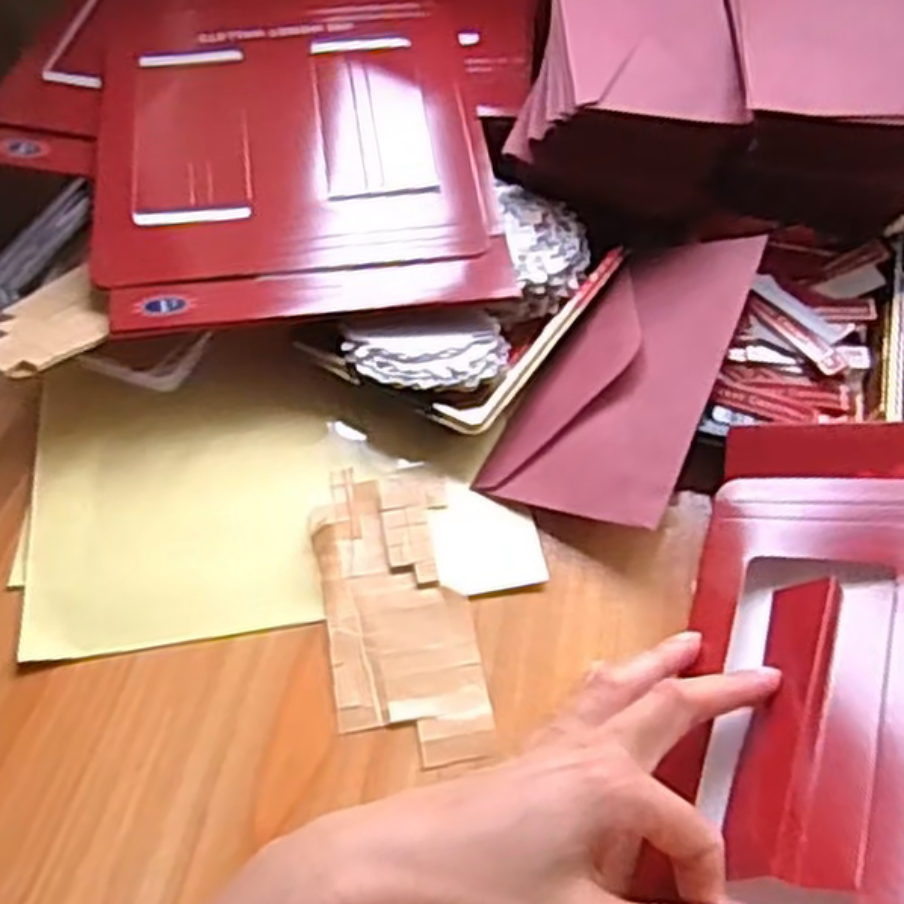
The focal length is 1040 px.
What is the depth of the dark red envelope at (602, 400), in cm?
50.5
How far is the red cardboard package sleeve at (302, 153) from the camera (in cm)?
55.7
